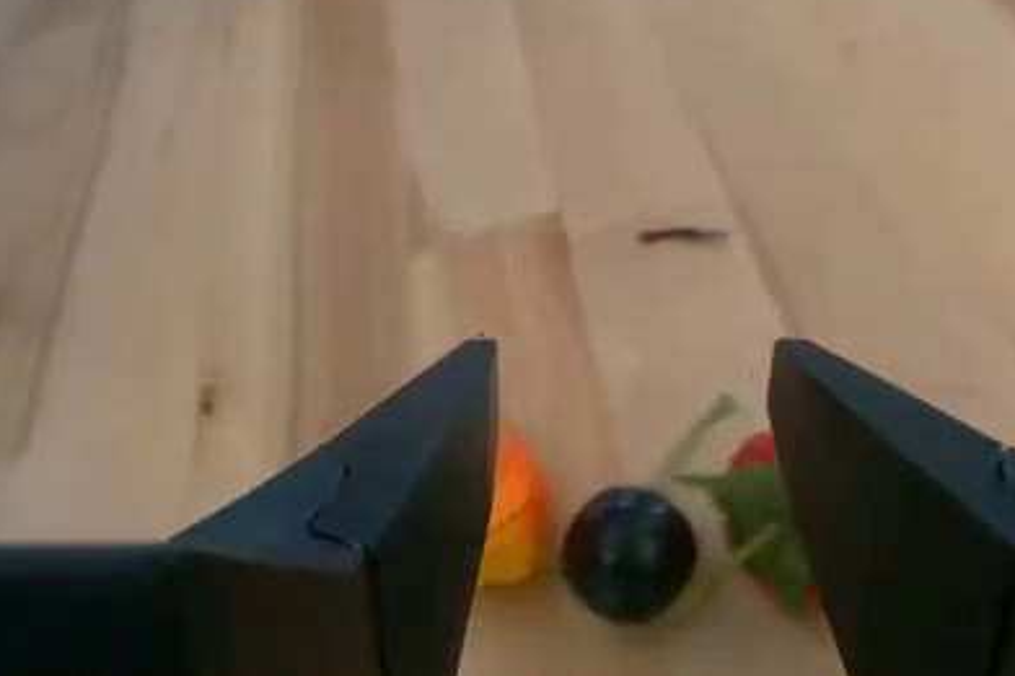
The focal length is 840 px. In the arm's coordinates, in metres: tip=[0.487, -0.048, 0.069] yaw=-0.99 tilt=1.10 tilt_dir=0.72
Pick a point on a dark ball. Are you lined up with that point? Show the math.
Dark ball: pixel (627, 547)
Where the gripper would land if lowered vertically: (726, 575)
Offset right in the image ≈ -0.015 m
Offset up in the image ≈ -0.002 m
Image right, in the arm's axes = (cos(yaw), sin(yaw)) = (cos(-0.99), sin(-0.99)) = (0.549, -0.836)
Image up, in the arm's axes = (-sin(yaw), cos(yaw)) = (0.836, 0.549)
Move = offset right · image right + offset up · image up = -0.015 · (0.549, -0.836) + (-0.002) · (0.836, 0.549) = (-0.010, 0.011) m
New position = tip + move = (0.487, -0.048) + (-0.010, 0.011) = (0.477, -0.037) m
Distance to move = √((-0.010)² + 0.011²) = 0.015 m
Lined up (within 0.02 m)? 0.015 < 0.02, so yes
